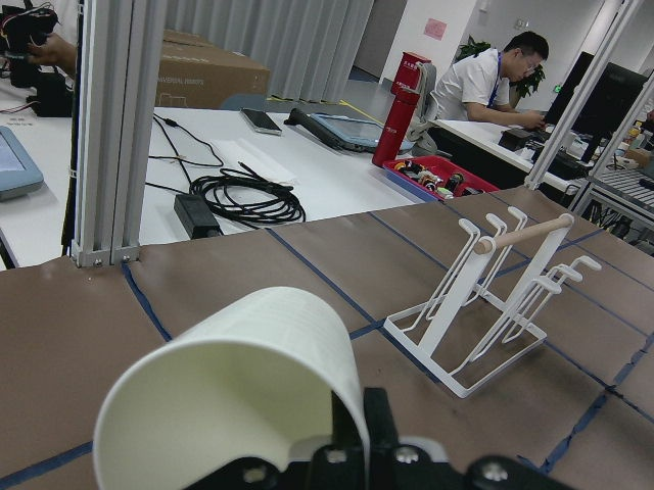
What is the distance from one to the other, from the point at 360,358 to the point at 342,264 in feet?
0.628

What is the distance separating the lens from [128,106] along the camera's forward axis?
44.7 cm

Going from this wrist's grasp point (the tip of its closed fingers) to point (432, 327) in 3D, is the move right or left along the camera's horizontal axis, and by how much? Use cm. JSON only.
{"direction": "right", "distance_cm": 10.7}

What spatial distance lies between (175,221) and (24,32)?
0.544 metres

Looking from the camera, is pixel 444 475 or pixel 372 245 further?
pixel 372 245

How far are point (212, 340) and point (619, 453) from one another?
59.0 cm

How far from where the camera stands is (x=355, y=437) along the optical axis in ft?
0.412

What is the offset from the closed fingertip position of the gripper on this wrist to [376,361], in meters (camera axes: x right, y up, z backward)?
(0.042, -0.075, -0.387)

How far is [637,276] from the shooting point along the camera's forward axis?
1.043 m

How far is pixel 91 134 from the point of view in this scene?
1.452ft

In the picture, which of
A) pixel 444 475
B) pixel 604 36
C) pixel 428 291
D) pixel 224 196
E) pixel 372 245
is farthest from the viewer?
pixel 604 36

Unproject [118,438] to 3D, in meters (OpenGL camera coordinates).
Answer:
(-0.061, -0.055, -0.136)

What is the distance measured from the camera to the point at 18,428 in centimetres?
36.0

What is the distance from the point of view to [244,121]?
1347 millimetres

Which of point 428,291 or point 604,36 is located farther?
point 604,36

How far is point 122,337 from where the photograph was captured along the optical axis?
1.524 ft

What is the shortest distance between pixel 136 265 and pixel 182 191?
1.223ft

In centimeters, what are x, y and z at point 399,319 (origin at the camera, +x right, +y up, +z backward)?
(9.2, -9.5, -62.5)

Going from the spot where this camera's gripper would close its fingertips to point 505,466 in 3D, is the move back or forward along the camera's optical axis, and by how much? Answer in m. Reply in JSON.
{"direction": "back", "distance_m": 0.055}

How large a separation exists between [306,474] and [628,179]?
7.401ft

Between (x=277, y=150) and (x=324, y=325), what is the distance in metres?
1.103

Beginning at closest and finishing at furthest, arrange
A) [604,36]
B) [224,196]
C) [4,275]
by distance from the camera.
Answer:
[4,275]
[224,196]
[604,36]

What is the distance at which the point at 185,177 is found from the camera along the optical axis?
37.55 inches

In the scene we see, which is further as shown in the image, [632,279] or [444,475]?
[632,279]

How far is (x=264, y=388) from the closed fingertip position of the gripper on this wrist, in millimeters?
60

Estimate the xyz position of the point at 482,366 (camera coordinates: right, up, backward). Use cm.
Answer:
(19.4, -15.2, -59.9)

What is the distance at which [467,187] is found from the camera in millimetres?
1331
